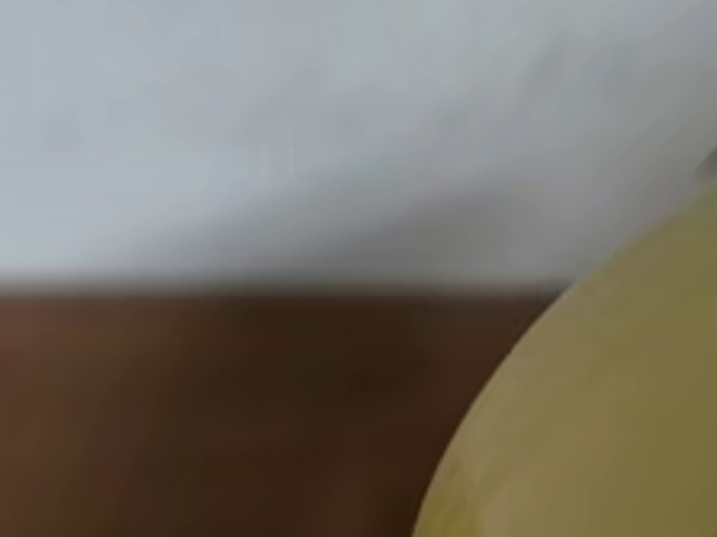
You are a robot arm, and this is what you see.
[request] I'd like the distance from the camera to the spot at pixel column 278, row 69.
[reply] 45.9 centimeters.
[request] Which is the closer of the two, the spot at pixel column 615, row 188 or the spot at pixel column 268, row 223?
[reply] The spot at pixel column 268, row 223.
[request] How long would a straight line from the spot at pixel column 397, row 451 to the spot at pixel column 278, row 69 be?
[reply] 21.3 centimeters.
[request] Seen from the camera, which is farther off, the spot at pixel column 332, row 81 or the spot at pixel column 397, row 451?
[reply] The spot at pixel column 397, row 451.
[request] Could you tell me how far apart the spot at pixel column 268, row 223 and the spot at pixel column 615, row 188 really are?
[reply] 22.9 centimeters.
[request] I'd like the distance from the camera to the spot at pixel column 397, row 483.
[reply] 53.7 centimeters.
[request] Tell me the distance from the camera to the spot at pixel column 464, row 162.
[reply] 56.1 centimeters.
